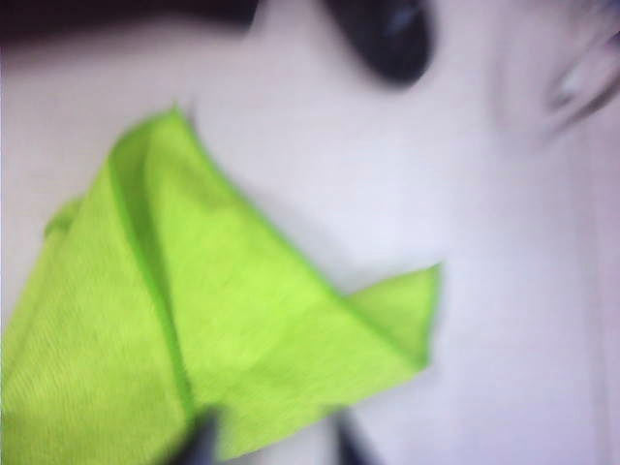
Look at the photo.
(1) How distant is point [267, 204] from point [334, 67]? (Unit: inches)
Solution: Approximately 4.1 inches.
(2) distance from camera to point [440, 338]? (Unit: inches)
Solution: Approximately 10.5 inches.
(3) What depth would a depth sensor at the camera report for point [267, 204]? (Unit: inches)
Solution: Approximately 10.5 inches.
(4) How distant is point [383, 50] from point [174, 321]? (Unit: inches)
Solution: Approximately 7.9 inches.
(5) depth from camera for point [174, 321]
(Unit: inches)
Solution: Approximately 9.0 inches.
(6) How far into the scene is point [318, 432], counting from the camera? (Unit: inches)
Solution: Approximately 9.7 inches.
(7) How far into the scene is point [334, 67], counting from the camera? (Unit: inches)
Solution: Approximately 11.5 inches.
